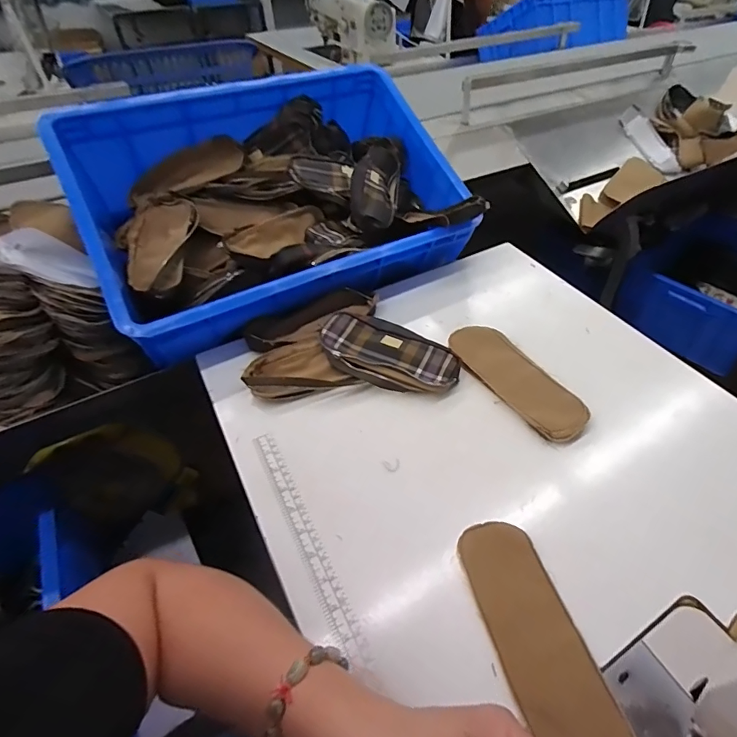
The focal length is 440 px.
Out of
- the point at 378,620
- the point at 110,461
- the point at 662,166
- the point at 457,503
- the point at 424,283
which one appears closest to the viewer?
the point at 378,620

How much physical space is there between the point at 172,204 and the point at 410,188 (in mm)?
382

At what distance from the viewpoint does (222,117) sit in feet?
2.343

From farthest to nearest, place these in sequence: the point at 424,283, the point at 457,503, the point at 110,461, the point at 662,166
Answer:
the point at 662,166, the point at 110,461, the point at 424,283, the point at 457,503

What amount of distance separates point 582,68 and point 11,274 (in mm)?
1430

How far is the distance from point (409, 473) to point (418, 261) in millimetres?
374

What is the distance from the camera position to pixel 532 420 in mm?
485

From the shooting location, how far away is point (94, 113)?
2.066ft

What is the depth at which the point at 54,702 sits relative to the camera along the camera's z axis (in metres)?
0.664

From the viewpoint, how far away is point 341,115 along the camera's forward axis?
0.787m

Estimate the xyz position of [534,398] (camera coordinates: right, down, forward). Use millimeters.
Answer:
(196, 35, 504)

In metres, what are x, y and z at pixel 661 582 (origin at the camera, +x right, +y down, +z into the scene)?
(0.255, 0.185, 0.367)

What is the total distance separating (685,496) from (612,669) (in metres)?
0.185

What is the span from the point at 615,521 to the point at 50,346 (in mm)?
653

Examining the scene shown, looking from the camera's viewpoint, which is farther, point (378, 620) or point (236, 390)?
point (236, 390)

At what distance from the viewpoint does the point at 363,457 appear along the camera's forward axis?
0.474 meters

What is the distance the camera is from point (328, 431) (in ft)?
1.638

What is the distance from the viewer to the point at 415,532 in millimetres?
420

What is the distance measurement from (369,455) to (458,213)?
0.359m

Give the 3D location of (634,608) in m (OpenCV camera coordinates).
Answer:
(0.223, 0.201, 0.356)

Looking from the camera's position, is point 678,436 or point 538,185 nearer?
point 678,436

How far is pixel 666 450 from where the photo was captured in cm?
44.4
